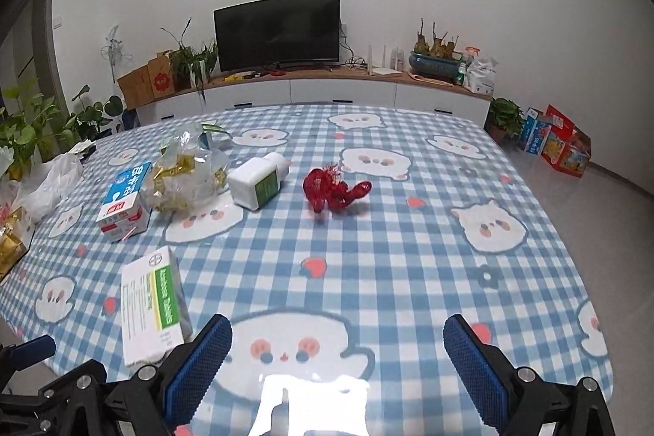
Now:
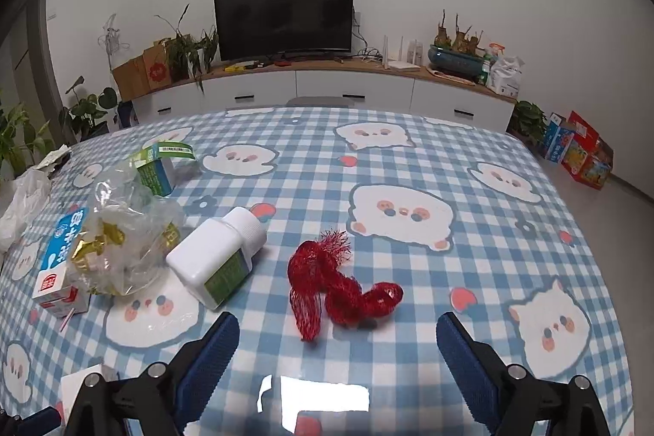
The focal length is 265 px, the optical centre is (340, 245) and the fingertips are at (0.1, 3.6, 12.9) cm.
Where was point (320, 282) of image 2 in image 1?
[324, 189]
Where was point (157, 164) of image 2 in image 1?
[203, 136]
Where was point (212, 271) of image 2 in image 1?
[260, 178]
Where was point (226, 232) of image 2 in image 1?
[266, 162]
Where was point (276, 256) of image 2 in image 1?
[294, 183]
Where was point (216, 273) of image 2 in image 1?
[261, 181]
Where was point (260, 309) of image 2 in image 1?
[285, 208]
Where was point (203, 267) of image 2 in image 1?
[254, 177]
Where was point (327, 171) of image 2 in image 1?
[324, 142]
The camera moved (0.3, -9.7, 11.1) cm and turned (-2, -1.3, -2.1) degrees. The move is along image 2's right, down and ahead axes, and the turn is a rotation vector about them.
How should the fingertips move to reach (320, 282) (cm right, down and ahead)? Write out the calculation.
Match in image 1: (324, 189)
Lens distortion: small
Without the rotation = (324, 189) rotated by (2, 1.3, 2.1) degrees = (332, 179)
Shift in y = 179 - 282 = -103 px
Pixels from centre = 179 - 245 = -66 px
Depth = (focal length * move down - pixels from centre * move ahead) / shift = (265 * (-9.7) - (-66) * 11.1) / (-103) = (-2570.5 - (-732.6)) / (-103) = -1837.9 / (-103) = 17.8 cm
Right of the camera = (x - centre x) * depth / focal length = (320 - 340) * 17.8 / 265 = -1.3 cm
Down from the camera = (y - centre y) * depth / focal length = (282 - 245) * 17.8 / 265 = 2.5 cm
Offset = (right, down, depth) - fingertips = (-1.3, 2.5, 17.8) - (0.1, 3.6, 12.9) = (-1.4, -1.1, 4.9) cm
Between the fingers? no
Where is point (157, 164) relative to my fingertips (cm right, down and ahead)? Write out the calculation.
Match in image 1: (203, 136)
Lens distortion: too large to triangulate
Depth by eye ~ 22.6 cm
Right of the camera ~ -19.8 cm
Down from the camera ~ -8.7 cm
Offset = (right, down, depth) - fingertips = (-19.8, -8.7, 22.6) - (0.1, 3.6, 12.9) = (-19.9, -12.3, 9.7) cm
Between the fingers? no
